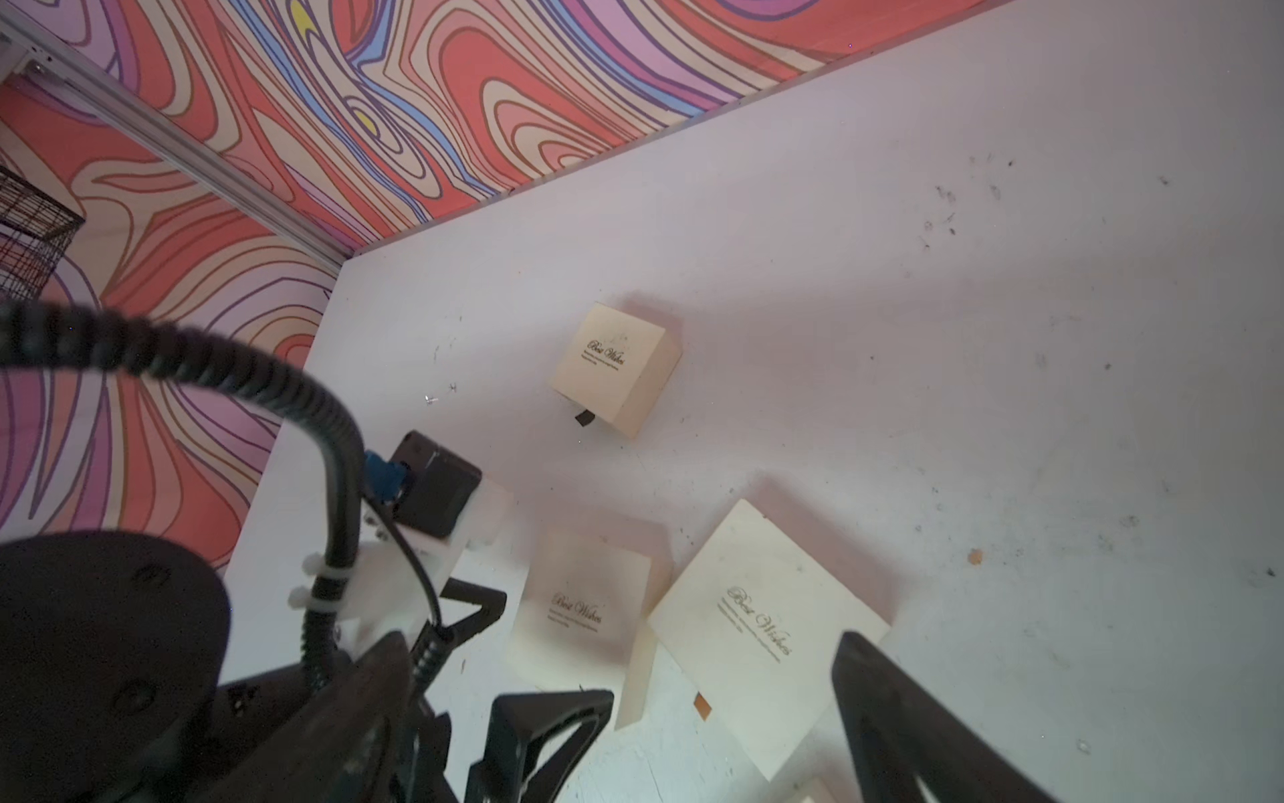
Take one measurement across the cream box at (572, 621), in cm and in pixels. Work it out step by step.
Physical size ≈ 10.1 cm
Edges: (519, 605), (655, 648)
Size in pixels = sqrt((655 - 519)^2 + (648 - 605)^2) = 143 px
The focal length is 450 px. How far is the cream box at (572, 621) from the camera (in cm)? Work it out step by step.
Distance from the camera = focal length * physical size / size in pixels = 450 * 10.1 / 143 = 31.8 cm
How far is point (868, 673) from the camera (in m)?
0.085
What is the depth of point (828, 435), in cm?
29.3
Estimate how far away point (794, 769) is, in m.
0.240
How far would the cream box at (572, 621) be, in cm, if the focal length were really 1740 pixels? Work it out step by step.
Distance from the camera = focal length * physical size / size in pixels = 1740 * 10.1 / 143 = 122.9 cm
